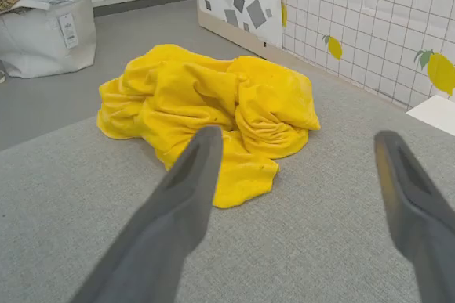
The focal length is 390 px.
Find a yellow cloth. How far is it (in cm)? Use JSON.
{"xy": [180, 91], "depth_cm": 34.0}
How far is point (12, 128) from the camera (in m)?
1.050
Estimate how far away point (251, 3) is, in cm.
136.7
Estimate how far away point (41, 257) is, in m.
0.275
